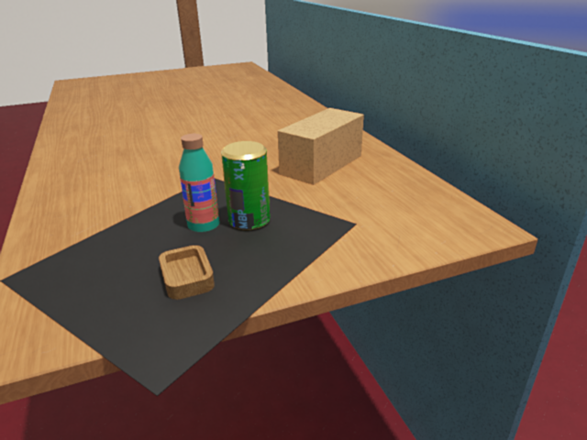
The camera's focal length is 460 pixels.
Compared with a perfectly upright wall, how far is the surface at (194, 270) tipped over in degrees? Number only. 90
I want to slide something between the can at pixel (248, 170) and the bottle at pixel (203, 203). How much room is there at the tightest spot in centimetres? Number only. 1.4
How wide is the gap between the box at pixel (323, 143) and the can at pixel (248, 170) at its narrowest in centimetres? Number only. 13.3
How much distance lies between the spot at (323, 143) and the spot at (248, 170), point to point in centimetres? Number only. 21.9
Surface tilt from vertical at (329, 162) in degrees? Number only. 0
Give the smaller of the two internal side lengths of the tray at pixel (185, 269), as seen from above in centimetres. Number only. 4.3
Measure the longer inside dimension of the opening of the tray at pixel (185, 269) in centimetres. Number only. 6.7
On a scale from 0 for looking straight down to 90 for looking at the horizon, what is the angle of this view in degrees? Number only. 60
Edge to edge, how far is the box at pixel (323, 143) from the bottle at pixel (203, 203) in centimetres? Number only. 18.9
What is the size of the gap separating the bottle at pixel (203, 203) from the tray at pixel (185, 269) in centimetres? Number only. 6.9
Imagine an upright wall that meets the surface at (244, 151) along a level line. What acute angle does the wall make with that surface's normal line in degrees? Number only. 1
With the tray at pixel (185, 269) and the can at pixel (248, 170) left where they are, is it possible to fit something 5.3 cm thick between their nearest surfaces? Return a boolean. true
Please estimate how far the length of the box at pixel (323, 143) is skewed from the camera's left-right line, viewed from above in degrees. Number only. 52
